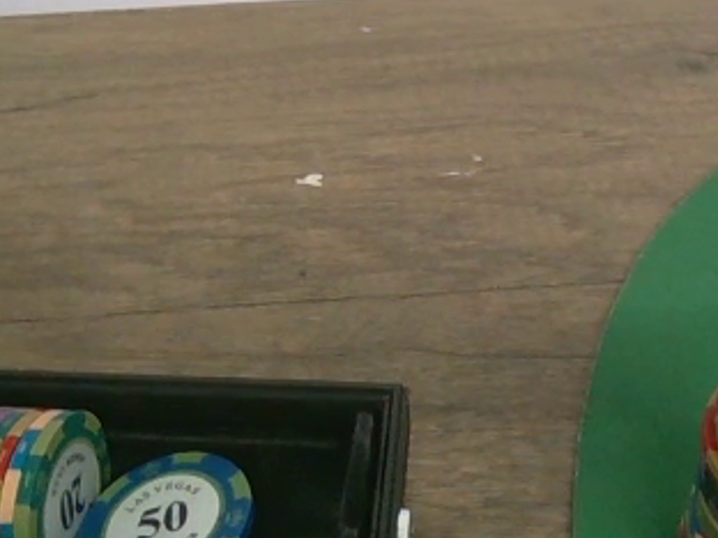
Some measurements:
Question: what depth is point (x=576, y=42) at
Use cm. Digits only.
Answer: 40.8

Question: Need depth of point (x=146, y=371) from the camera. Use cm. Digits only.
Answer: 27.2

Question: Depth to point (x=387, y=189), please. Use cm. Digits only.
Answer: 33.2

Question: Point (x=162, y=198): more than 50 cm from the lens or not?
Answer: no

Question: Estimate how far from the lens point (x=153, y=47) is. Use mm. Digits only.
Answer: 435

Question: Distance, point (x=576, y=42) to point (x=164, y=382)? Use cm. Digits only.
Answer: 27.1

